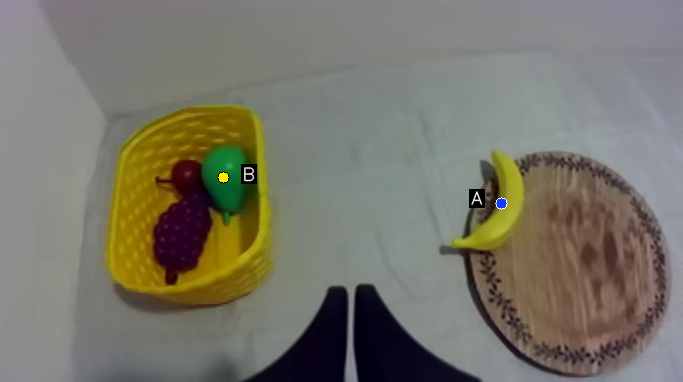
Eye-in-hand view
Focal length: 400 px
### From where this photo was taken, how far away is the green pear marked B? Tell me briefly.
Estimated at 475 mm.

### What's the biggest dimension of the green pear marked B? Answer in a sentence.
It measures roughly 82 mm.

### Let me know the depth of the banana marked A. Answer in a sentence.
I'd say 468 mm.

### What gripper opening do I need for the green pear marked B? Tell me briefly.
Around 59 mm across.

